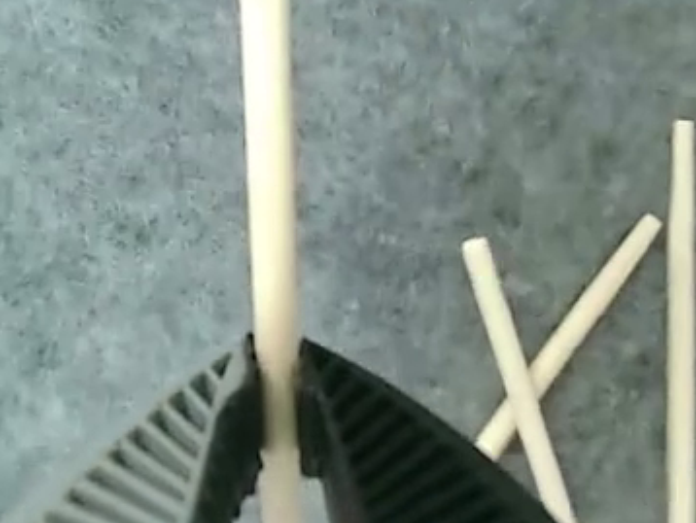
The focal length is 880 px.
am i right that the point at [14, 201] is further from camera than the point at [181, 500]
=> yes
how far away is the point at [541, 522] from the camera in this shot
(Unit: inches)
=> 3.6
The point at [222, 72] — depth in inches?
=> 7.3
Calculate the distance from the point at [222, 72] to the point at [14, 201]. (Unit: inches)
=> 2.0
